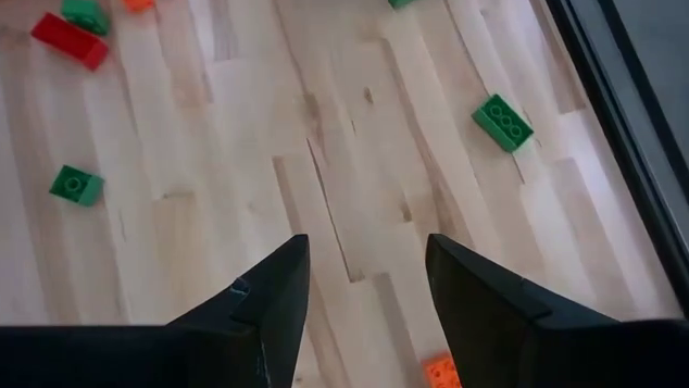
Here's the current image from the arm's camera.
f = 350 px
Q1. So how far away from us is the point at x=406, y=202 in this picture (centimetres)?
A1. 39.9 cm

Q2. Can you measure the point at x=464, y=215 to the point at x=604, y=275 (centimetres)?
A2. 17.9 cm

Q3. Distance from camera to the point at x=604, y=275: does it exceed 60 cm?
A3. No

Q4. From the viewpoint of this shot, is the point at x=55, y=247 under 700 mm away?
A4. Yes

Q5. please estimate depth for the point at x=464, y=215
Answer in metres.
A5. 0.402 m

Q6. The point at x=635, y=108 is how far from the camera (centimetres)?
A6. 142.4 cm

